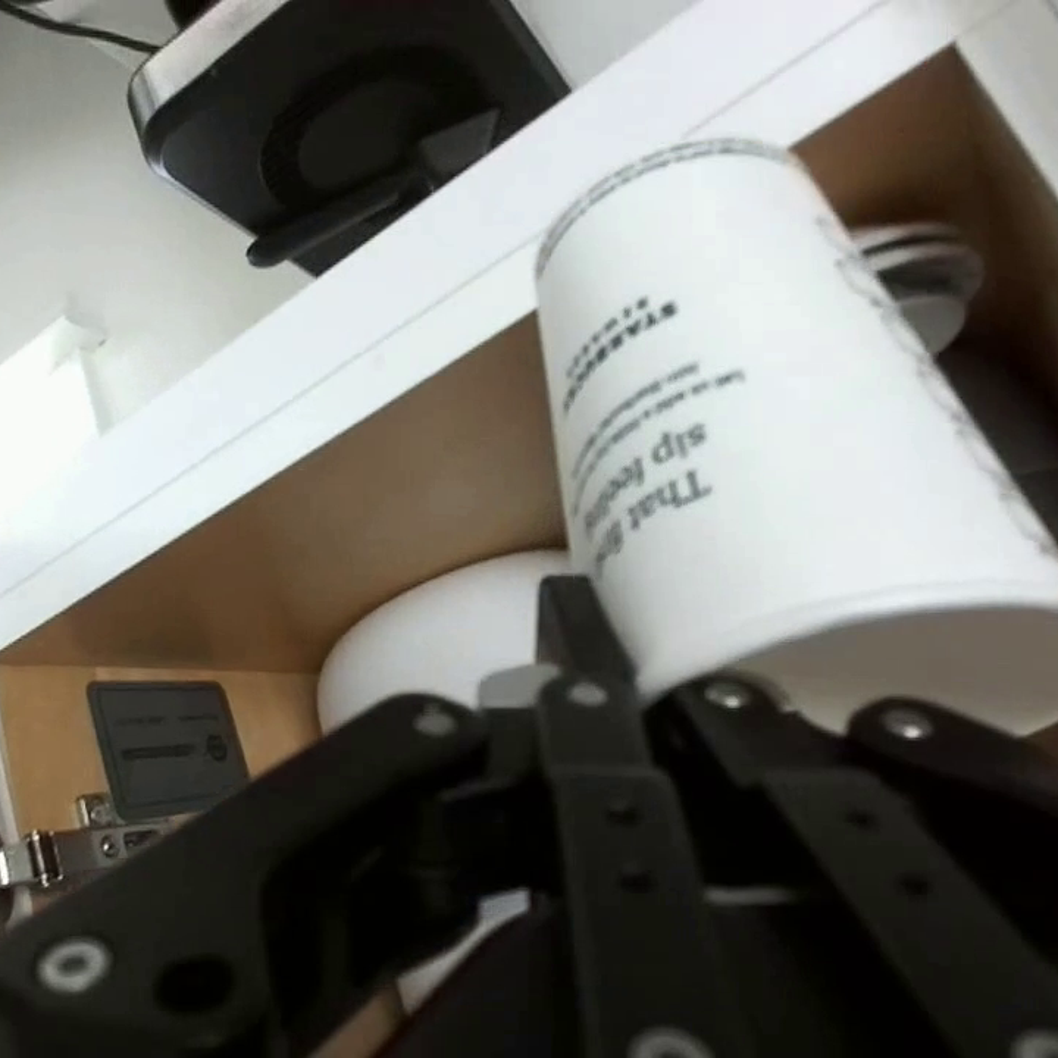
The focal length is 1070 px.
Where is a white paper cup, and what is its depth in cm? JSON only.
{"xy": [814, 548], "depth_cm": 13.1}
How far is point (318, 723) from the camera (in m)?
0.544
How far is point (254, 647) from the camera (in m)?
0.484
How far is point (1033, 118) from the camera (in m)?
0.234
